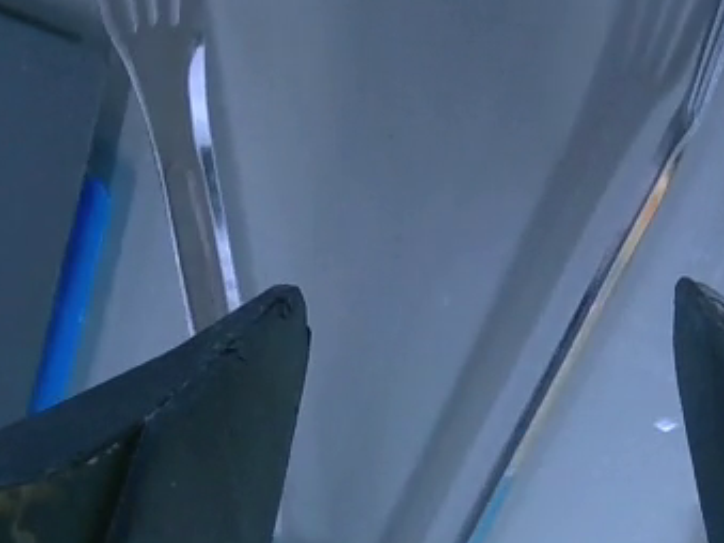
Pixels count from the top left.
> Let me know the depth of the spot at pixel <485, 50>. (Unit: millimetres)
193
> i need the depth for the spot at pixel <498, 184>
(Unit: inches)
8.0
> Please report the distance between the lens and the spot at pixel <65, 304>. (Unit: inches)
9.4
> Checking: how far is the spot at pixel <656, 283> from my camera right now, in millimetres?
203
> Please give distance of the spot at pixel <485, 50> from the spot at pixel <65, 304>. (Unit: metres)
0.132
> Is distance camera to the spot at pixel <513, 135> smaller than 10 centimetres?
no
